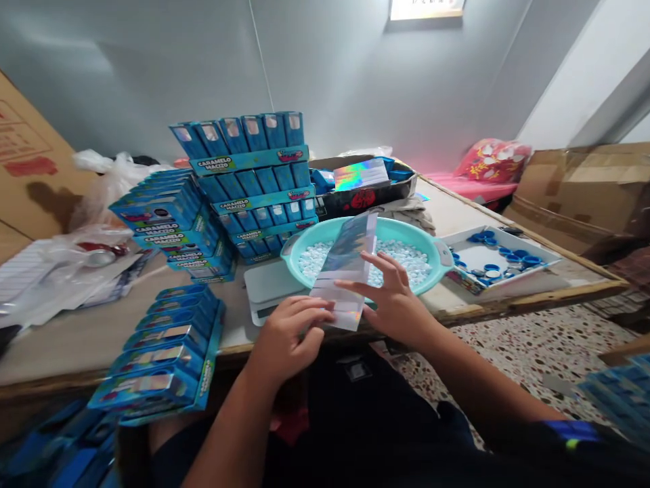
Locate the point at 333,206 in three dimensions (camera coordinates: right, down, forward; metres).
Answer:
(0.025, -0.141, 0.613)

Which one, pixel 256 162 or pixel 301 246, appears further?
pixel 301 246

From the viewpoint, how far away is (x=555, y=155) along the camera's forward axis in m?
1.042

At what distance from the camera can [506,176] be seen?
1286mm

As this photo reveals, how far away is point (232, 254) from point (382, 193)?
47.6 centimetres

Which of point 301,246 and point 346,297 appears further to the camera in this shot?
point 301,246

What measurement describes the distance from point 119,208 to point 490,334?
149.7cm

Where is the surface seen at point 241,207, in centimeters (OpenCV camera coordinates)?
(-17.3, -10.1, 44.0)

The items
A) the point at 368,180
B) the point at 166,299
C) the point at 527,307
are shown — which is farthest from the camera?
the point at 368,180

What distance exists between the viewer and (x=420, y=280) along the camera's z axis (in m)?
0.383

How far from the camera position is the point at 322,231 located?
53.8 cm

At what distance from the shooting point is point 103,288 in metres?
0.502

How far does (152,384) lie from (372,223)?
40.0 cm

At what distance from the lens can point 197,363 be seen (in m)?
0.305

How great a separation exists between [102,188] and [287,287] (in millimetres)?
740

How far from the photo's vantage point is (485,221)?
66.5cm

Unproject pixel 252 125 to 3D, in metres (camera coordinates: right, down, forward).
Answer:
(-0.119, -0.258, 0.349)

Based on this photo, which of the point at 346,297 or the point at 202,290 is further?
the point at 202,290

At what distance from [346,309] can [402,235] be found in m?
0.299

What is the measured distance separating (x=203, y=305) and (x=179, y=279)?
0.262 metres

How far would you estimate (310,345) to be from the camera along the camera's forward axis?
25.1cm

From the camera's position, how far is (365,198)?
623 mm

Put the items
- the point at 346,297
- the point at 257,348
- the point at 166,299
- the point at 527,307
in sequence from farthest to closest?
the point at 527,307
the point at 166,299
the point at 346,297
the point at 257,348
